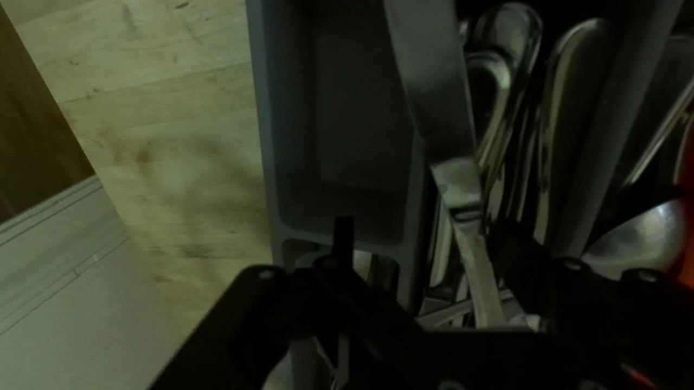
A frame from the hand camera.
When you look at this photo, can you tell me which of the two, the spot at (116,67) or the spot at (178,296), is positioned farther away from the camera that took it?
The spot at (178,296).
Nearer to camera: the spot at (16,160), or the spot at (334,363)?
The spot at (334,363).
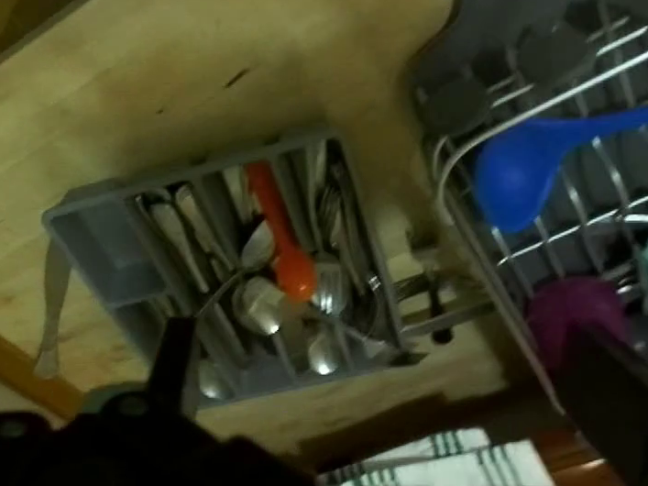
When you look at this photo, can you tell me which of the two, the spot at (279,228) or the spot at (120,76), is positioned farther away from the camera that took it?
The spot at (279,228).
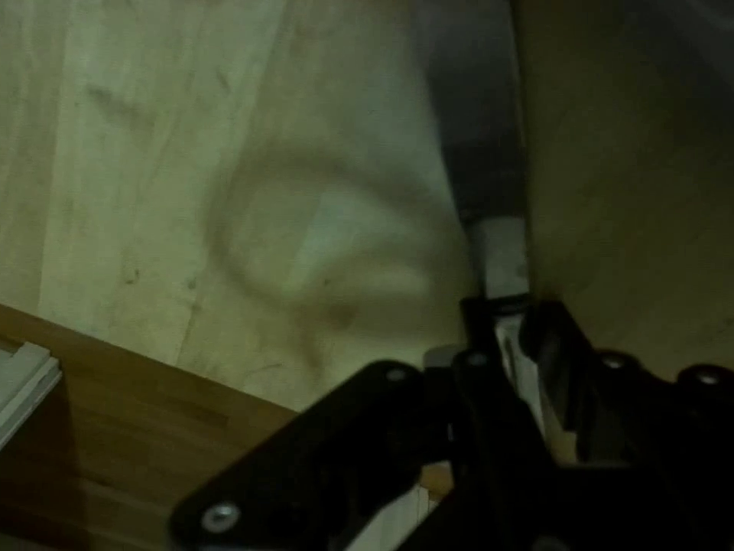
When you look at this photo, can you tell me which of the two, the spot at (132,259) or the spot at (243,92), is positioned farther away from the camera that took it?
The spot at (132,259).
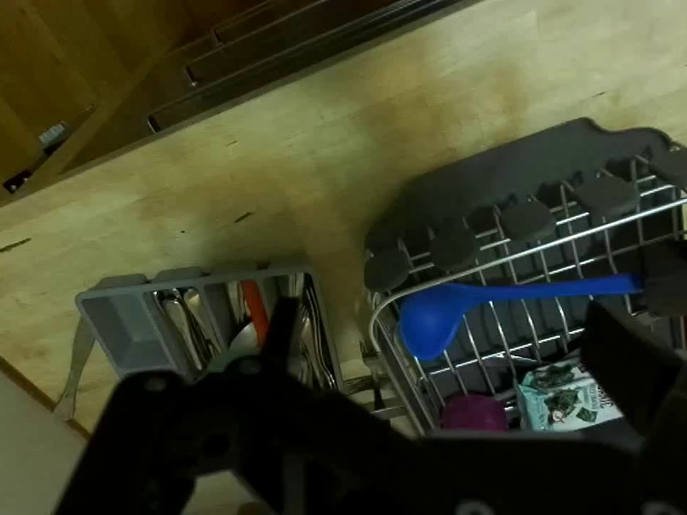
When you look at this photo, can you tell me which of the two, the spot at (41,230) or the spot at (42,440), is positioned farther away from the camera that took it?
The spot at (42,440).
